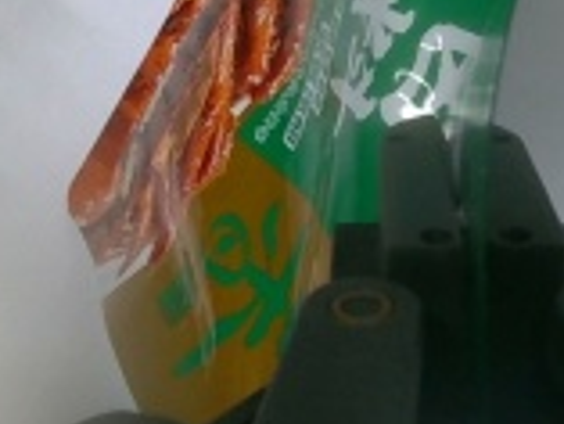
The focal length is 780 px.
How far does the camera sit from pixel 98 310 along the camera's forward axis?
263 millimetres

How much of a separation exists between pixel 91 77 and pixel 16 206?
5.1 cm

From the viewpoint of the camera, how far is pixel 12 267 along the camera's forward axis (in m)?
0.279

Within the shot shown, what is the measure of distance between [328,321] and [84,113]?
21.4 cm

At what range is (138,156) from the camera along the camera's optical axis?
24.8 cm

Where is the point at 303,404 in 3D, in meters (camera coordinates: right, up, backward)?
(0.002, -0.015, -0.062)

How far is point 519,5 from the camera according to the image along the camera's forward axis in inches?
8.39

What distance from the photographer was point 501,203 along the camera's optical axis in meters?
0.088

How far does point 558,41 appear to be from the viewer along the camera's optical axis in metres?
0.208

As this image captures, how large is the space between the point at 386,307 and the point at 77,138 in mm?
214

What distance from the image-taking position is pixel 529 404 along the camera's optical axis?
0.273 ft

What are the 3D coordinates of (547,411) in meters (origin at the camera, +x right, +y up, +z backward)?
(0.027, -0.020, -0.079)

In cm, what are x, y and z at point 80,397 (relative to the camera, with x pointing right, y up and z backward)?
(-6.3, -5.8, -26.5)

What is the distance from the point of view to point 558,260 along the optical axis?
3.15 inches

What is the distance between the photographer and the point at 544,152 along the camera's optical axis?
209 millimetres
